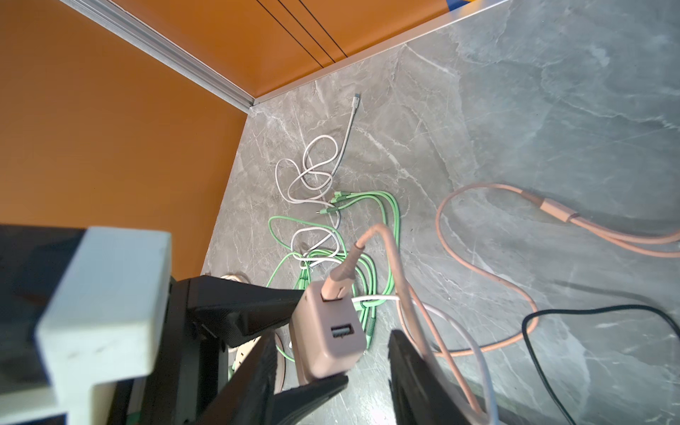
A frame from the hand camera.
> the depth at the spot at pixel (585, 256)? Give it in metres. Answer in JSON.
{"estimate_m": 0.186}
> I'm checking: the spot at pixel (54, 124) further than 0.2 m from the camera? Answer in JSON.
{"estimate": true}
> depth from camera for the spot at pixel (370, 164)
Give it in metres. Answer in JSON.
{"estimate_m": 0.354}
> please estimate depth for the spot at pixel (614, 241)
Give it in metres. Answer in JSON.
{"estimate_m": 0.177}
